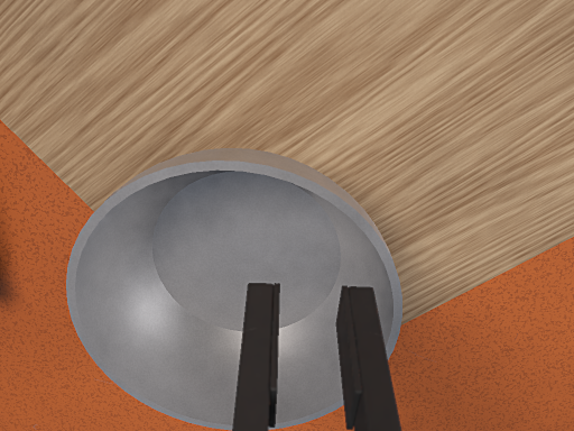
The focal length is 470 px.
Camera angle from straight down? about 27 deg
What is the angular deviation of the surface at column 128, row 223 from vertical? about 31 deg
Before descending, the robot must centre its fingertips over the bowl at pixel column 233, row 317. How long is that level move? about 52 millimeters
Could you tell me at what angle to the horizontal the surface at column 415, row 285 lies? about 0 deg
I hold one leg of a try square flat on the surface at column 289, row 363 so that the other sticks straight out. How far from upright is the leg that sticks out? about 62 deg
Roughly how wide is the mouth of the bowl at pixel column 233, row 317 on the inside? about 130 millimeters
